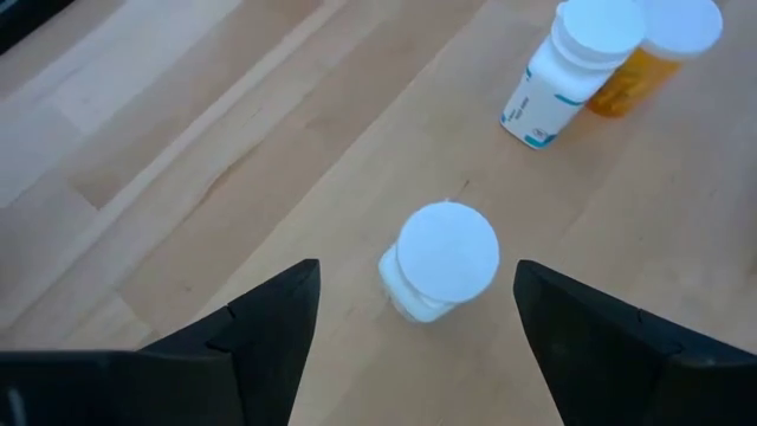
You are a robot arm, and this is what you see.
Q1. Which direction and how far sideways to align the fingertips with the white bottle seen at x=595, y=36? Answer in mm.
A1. Maybe 88 mm right.

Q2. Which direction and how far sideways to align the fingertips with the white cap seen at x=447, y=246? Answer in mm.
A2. Maybe 15 mm right.

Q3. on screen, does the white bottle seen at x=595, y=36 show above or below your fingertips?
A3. The white bottle seen at x=595, y=36 appears above the fingertips in the 2D image.

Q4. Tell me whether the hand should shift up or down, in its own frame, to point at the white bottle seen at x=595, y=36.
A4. You'd move up.

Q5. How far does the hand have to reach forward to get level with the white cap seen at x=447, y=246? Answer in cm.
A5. Roughly 3.7 cm.

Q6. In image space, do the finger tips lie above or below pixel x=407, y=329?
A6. The finger tips appear above pixel x=407, y=329 in the photo.

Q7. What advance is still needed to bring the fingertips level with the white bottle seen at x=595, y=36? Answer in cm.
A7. Looks like 9.7 cm.

